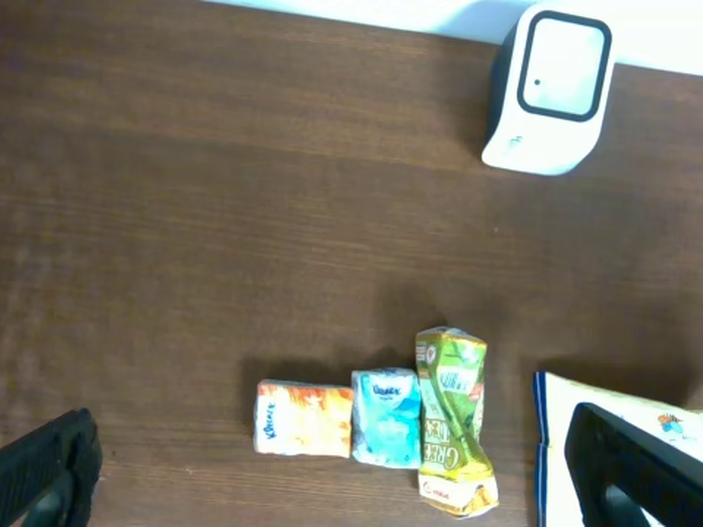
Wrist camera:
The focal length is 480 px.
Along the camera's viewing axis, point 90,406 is 37 centimeters out.
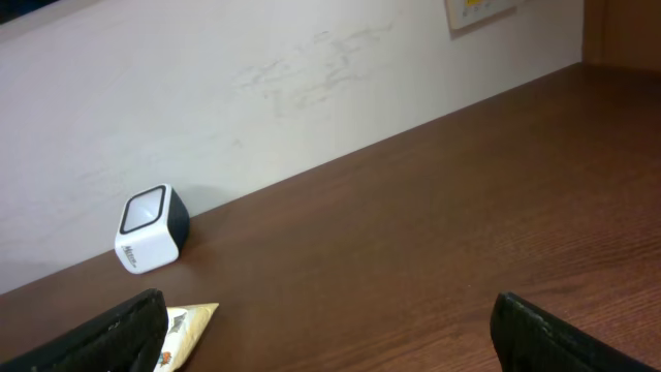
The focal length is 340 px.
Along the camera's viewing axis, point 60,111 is 54 centimeters out.
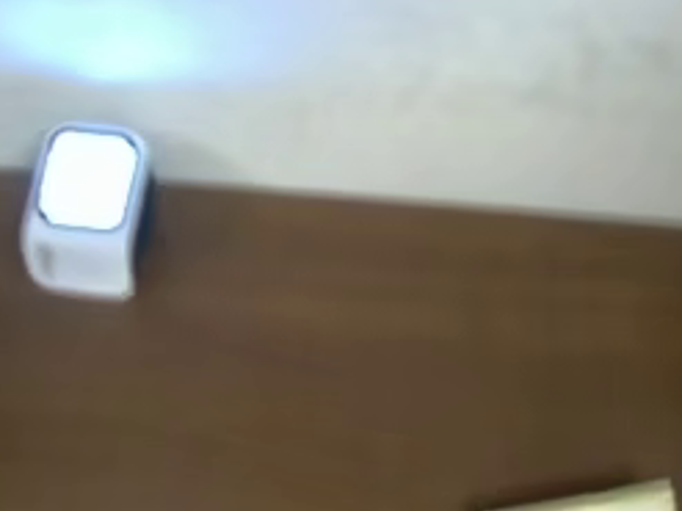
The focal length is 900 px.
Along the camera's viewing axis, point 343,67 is 74 centimeters out.
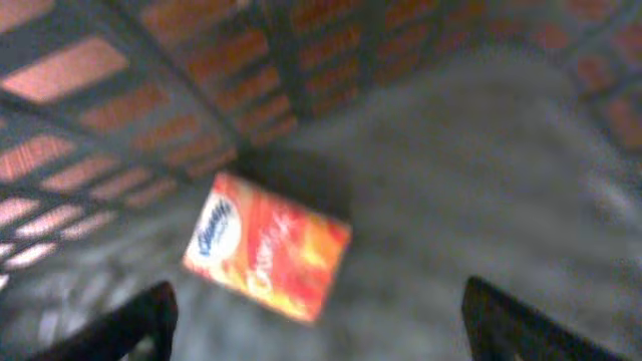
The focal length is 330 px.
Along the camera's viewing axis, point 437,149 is 19 centimeters out.
